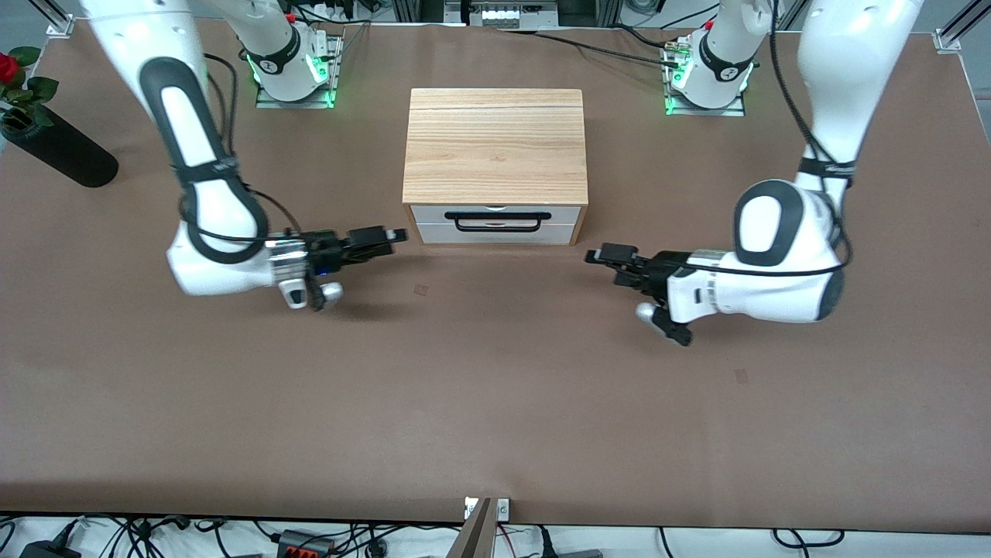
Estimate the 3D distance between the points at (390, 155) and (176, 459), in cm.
78.6
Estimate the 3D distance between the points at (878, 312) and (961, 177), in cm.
43.2
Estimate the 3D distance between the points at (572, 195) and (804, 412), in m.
0.650
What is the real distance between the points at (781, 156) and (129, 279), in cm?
152.9
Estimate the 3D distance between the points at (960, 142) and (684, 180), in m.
0.699
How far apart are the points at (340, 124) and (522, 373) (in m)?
0.753
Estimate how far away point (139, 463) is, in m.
0.993
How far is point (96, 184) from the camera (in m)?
1.187
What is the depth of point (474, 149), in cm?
97.6
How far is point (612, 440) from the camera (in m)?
1.007
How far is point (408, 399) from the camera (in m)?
1.036
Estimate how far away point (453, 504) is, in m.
0.970
